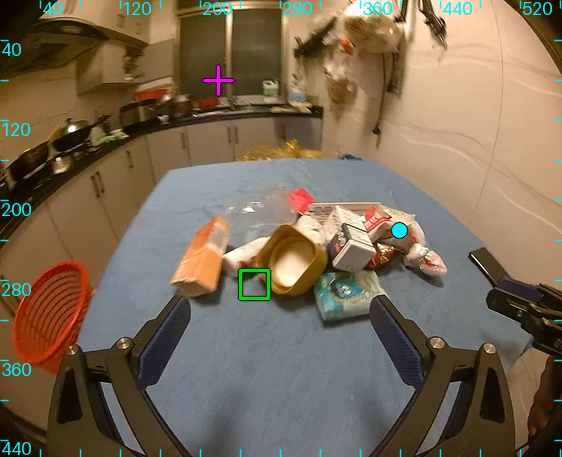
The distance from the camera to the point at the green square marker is 24.0 centimetres.
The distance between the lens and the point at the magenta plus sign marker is 160.5 centimetres.
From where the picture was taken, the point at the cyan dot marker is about 25.7 centimetres away.
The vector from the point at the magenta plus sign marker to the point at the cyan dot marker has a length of 211.6 centimetres.
